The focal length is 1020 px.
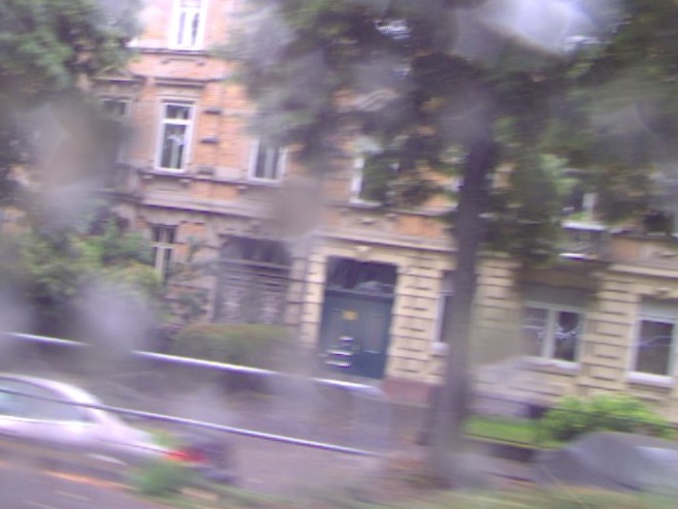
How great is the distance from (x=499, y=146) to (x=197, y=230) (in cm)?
1354

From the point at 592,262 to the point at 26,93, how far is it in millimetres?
14520

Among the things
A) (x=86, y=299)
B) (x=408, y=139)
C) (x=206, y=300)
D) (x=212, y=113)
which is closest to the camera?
(x=408, y=139)

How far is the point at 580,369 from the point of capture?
27.8 m

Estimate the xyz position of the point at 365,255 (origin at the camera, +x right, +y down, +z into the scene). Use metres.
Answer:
(0.66, 0.05, 28.98)

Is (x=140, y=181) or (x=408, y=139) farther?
(x=140, y=181)

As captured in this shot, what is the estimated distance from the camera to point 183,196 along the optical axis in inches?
1200

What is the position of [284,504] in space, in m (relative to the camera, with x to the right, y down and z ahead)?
(-0.76, 3.22, 13.51)

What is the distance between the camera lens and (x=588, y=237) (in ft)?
87.9

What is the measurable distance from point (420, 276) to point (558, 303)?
3.71m

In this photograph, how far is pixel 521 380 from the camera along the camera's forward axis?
27919 millimetres

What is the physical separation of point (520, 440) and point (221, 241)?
1149cm

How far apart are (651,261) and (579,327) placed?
559cm

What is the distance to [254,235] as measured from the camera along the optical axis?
98.1 ft

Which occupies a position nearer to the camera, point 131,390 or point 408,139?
point 408,139

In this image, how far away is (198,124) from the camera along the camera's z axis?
3052cm

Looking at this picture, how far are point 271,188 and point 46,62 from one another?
1432 cm

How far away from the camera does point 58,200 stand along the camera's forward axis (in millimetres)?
19700

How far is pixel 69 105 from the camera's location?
64.2 feet

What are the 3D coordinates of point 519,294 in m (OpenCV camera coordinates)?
(4.74, 1.07, 28.07)

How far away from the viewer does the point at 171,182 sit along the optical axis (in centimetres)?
3062

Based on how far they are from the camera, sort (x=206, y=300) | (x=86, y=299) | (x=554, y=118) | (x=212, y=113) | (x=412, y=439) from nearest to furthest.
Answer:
(x=554, y=118) < (x=412, y=439) < (x=86, y=299) < (x=206, y=300) < (x=212, y=113)

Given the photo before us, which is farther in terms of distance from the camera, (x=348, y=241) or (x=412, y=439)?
(x=348, y=241)
